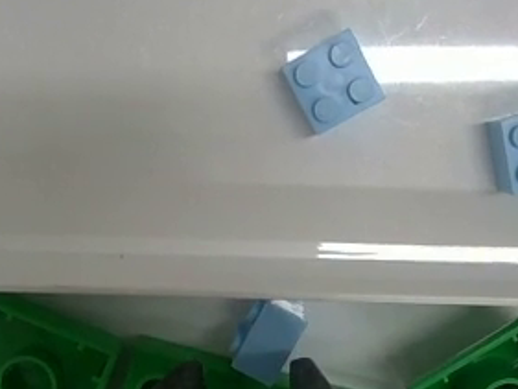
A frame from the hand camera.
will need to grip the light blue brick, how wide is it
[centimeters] Roughly 1.3cm.
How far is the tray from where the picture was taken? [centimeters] It's about 15.6cm away.
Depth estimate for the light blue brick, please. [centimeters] Maybe 15.4cm.
